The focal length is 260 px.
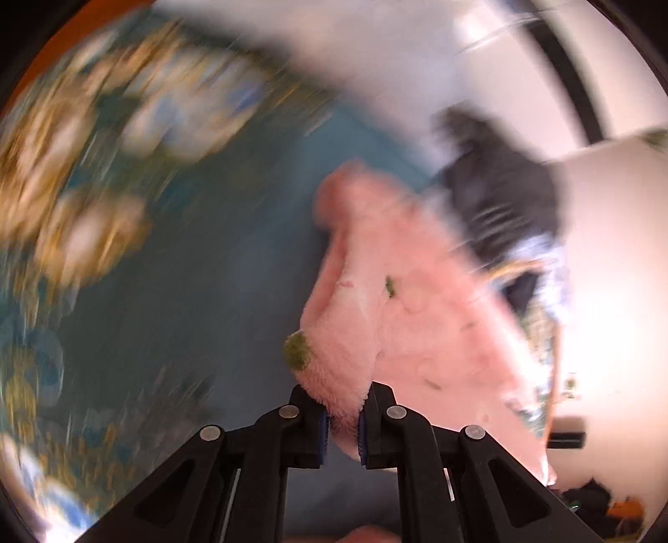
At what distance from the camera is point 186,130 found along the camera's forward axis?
169 mm

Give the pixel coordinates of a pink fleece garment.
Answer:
[400,300]

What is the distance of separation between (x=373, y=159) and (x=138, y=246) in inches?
10.12

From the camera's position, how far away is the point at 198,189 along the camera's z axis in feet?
0.59

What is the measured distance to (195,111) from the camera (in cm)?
17.1

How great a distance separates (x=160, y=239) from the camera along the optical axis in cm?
16.5

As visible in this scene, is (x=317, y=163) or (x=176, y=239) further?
(x=317, y=163)

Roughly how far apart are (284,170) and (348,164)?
0.07 metres

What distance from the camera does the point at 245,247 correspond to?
0.659ft

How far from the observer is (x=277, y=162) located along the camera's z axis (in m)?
0.21

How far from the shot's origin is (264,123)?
0.21 metres

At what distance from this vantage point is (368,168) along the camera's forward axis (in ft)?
0.86

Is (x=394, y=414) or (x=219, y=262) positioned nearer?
(x=394, y=414)

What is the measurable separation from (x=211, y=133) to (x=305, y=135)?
0.316 feet

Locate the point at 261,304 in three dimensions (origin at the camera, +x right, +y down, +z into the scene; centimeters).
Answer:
(-6.3, 1.0, 20.7)

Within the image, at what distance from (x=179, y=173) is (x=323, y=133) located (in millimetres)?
154

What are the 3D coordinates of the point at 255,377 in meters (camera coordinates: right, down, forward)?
(-0.070, 0.072, 0.202)

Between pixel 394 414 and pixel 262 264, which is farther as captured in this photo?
pixel 262 264
